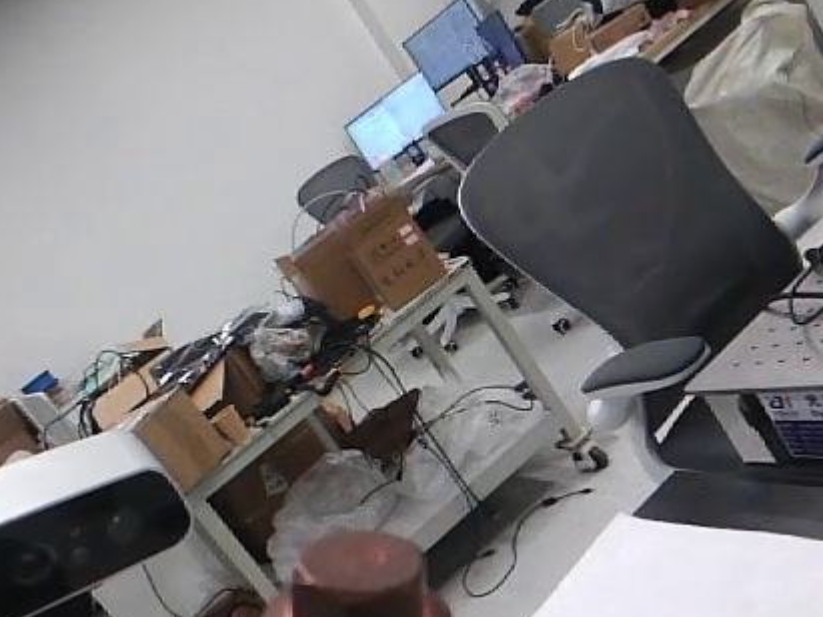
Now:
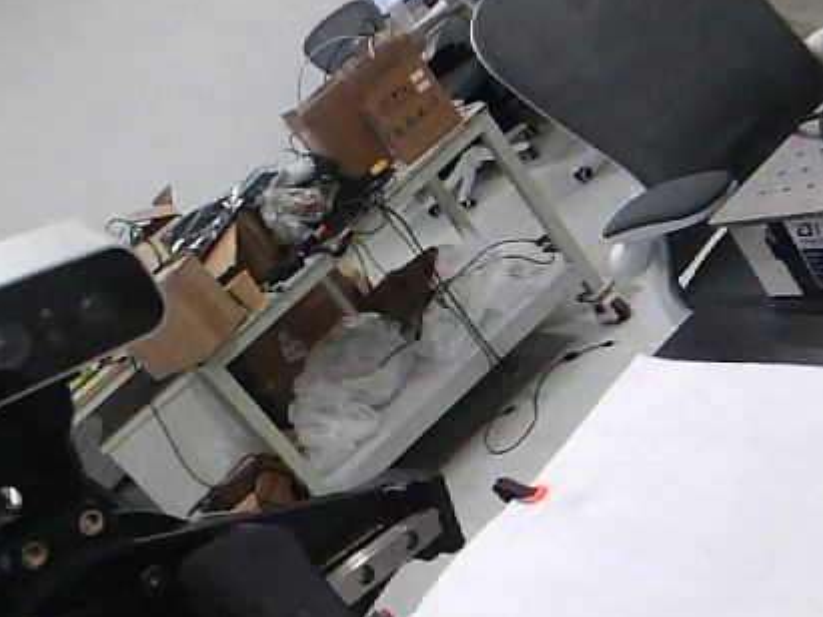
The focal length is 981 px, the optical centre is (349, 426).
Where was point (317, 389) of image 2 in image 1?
[297, 524]
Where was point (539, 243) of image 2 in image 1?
[518, 389]
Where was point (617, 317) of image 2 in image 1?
[595, 465]
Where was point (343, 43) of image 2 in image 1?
[336, 197]
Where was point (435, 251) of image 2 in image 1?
[418, 393]
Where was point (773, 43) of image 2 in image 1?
[743, 217]
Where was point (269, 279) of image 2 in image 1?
[254, 414]
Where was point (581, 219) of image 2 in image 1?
[559, 368]
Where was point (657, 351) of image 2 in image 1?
[637, 511]
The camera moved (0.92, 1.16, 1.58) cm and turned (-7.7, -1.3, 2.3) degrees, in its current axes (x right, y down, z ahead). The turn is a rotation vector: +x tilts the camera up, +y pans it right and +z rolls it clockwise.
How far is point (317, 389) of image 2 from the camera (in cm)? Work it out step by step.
In image 1: (297, 524)
Lens distortion: small
Without the rotation = (297, 524) rotated by (7.7, 1.3, -2.3) degrees = (321, 393)
Disparity in x = 321 - 317 = 4 px, too small to triangulate
Depth by eye ≈ 262.2 cm
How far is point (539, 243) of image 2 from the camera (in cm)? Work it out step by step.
In image 1: (518, 389)
Lens distortion: small
Without the rotation = (518, 389) rotated by (7.7, 1.3, -2.3) degrees = (539, 248)
Disparity in y = 248 - 243 = 5 px, too small to triangulate
Depth by eye ≈ 278.8 cm
